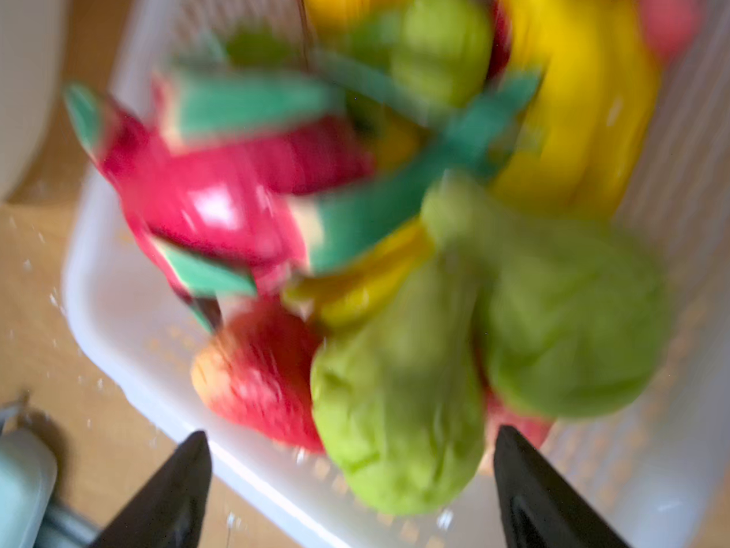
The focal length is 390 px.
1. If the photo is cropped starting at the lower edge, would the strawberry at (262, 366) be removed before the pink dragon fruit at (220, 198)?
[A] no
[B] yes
B
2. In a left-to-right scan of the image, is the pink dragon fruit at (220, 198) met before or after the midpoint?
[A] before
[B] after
A
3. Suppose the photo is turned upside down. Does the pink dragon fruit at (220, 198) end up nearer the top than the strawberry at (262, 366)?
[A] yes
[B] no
B
